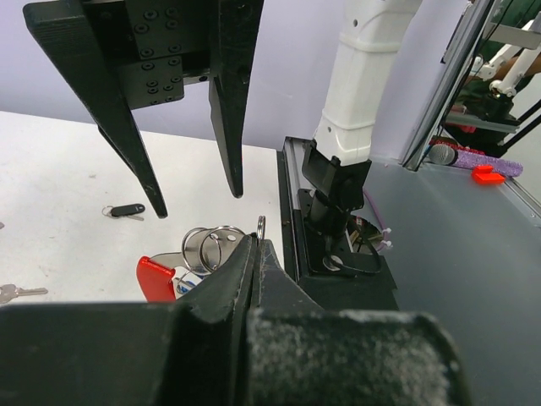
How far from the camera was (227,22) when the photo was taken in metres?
0.15

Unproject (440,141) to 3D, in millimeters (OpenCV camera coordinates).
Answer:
(434, -164, 833)

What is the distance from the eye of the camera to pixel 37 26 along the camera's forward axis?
127 millimetres

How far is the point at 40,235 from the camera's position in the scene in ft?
1.43

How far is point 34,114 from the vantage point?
723 millimetres

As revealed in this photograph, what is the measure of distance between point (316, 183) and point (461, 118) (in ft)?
3.17

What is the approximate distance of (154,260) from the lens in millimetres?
186

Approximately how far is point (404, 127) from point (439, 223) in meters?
0.24

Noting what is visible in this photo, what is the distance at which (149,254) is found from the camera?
0.44 meters

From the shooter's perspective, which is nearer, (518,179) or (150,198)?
(150,198)

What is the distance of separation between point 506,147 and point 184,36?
1.47 meters

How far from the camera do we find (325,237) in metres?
0.51

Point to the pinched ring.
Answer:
(261, 225)

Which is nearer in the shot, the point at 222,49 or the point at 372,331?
the point at 372,331

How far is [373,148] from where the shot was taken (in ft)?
2.54

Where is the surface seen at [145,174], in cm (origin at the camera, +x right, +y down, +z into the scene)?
(-7.0, -1.8, 18.8)

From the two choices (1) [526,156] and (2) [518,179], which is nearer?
(2) [518,179]

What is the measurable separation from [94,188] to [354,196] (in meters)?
0.41

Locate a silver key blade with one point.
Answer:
(13,293)
